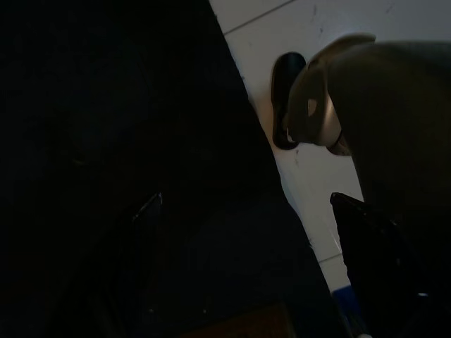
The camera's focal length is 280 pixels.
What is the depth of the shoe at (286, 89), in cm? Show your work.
Real size ≈ 18.2 cm
Opposite edges: (282, 148), (290, 53)
Size in the image = √((290 − 282)² + (148 − 53)²) = 95 px
Distance = focal length × real size ÷ size in the image = 280 × 18.2 ÷ 95 = 53.6 cm
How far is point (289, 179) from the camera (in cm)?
59.3
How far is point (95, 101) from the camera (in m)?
0.54
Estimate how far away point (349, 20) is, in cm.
52.1
